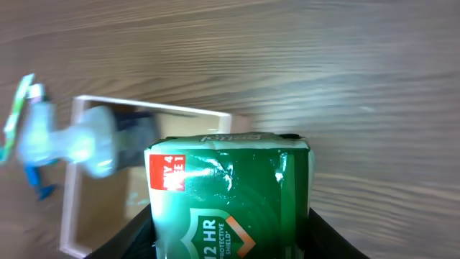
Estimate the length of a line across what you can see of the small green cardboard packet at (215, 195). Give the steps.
Physical size ~ 4.9 cm
Endpoints: (149, 195), (308, 195)
Size in the image = 308 - 149 = 159 px
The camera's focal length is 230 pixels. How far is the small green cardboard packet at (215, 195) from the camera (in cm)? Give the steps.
Distance = focal length * physical size / size in the image = 230 * 4.9 / 159 = 7.1 cm
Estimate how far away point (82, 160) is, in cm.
24.5
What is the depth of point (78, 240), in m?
0.287
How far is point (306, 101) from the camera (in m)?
0.288
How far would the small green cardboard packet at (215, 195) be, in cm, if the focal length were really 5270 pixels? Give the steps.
Distance = focal length * physical size / size in the image = 5270 * 4.9 / 159 = 162.4 cm
